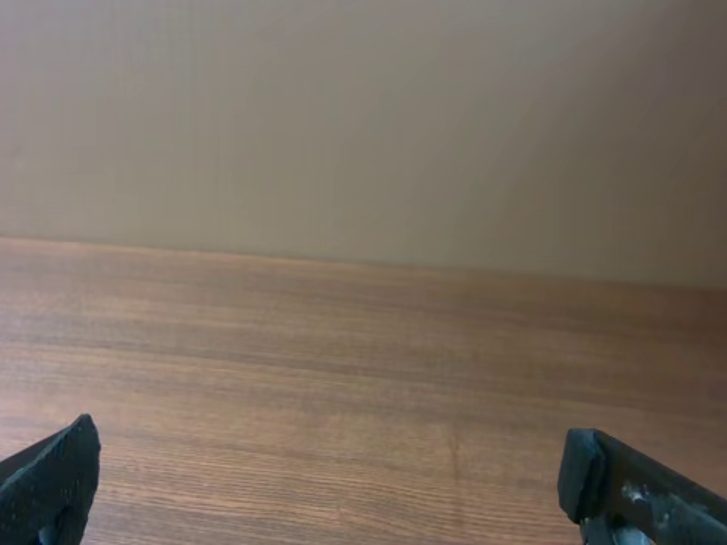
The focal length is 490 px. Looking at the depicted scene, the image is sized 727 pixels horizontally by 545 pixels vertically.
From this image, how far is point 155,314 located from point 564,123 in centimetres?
48.9

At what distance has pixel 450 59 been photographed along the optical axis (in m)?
0.534

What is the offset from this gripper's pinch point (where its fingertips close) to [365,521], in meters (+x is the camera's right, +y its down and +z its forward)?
(0.006, 0.114, 0.198)

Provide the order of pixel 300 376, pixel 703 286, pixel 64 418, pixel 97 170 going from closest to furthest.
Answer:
pixel 64 418
pixel 300 376
pixel 97 170
pixel 703 286

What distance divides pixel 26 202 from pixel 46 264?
4.47 inches

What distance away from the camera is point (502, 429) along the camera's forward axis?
0.375 meters

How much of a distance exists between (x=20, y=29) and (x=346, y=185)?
40.6 centimetres

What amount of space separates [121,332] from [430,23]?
0.443m

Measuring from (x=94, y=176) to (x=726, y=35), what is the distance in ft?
2.380

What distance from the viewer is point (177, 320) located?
1.572ft

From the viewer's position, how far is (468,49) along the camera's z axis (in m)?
0.529

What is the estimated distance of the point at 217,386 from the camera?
1.290 feet

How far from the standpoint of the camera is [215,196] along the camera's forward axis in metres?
0.605

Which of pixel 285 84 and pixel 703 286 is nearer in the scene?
pixel 285 84

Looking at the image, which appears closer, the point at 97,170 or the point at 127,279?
the point at 127,279

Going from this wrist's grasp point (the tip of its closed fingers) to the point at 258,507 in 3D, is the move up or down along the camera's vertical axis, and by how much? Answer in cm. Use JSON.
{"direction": "down", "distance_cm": 10.8}

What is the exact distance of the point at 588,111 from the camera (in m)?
0.555

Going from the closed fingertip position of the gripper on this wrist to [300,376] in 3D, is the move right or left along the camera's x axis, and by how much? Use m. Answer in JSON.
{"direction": "left", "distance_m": 0.048}

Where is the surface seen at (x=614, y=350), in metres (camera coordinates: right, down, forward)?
(0.243, 0.076, 0.489)

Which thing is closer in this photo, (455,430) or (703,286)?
(455,430)

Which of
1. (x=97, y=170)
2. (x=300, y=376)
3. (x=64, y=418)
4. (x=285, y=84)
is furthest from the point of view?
(x=97, y=170)

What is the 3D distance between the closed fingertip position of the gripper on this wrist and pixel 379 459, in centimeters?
26.1

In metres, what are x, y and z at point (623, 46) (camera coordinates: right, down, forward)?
(0.272, -0.238, 0.526)

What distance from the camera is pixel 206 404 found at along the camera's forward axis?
0.372 metres

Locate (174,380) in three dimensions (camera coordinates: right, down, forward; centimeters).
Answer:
(-15.5, 8.9, 39.5)

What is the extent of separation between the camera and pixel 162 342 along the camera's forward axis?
44.2cm

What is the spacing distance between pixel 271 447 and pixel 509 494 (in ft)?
0.527
